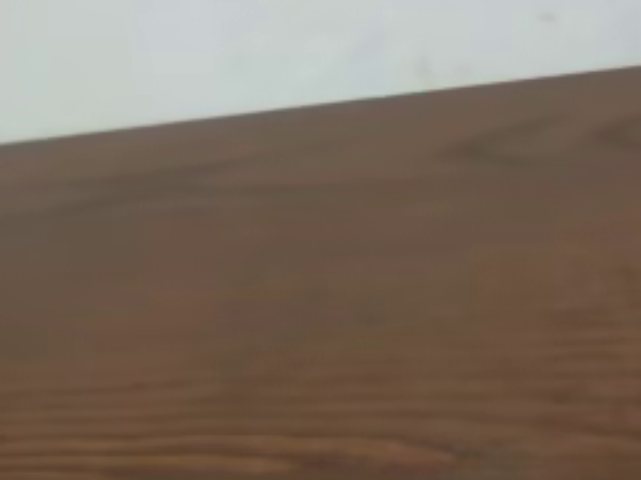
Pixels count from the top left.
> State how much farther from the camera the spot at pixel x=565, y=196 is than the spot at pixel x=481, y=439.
13.2 centimeters.
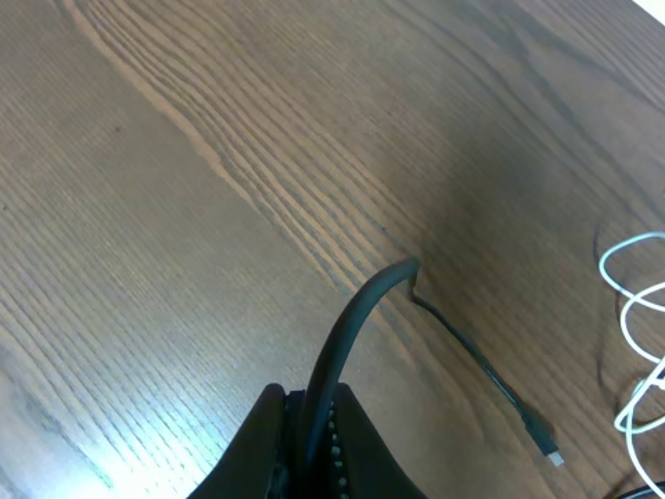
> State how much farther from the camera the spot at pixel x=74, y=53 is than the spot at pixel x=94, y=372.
4.7 centimeters.
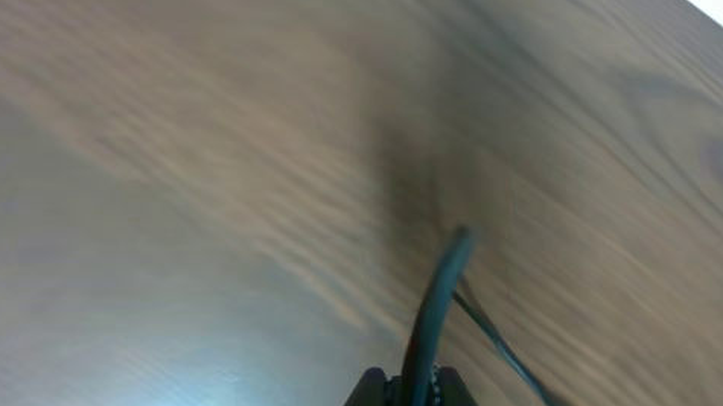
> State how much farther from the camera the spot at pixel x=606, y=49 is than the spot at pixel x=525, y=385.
5.6 centimeters.
